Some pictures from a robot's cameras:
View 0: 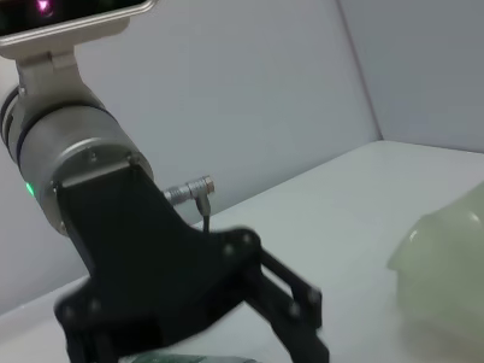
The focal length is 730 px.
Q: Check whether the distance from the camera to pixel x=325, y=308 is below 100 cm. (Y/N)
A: Y.
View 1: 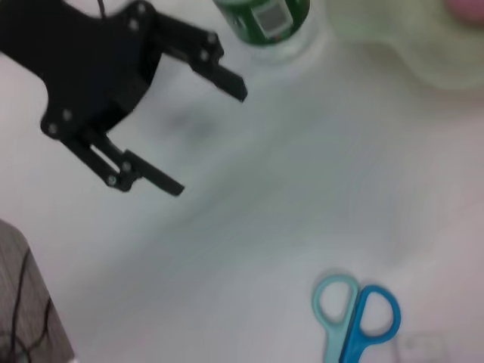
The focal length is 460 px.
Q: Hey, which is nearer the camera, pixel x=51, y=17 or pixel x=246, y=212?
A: Pixel x=51, y=17.
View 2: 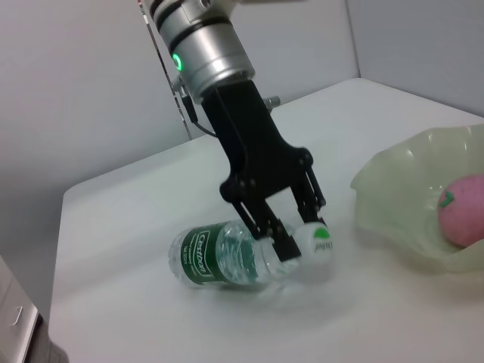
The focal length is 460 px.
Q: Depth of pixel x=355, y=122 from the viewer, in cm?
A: 72.8 cm.
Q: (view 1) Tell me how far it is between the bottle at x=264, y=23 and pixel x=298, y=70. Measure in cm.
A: 5.3 cm.
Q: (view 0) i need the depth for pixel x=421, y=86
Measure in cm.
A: 81.2 cm.
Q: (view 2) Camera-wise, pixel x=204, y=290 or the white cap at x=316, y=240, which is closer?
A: The white cap at x=316, y=240.
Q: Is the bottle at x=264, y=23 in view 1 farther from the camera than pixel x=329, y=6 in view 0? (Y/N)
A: N.
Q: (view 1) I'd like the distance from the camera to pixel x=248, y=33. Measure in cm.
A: 30.4 cm.
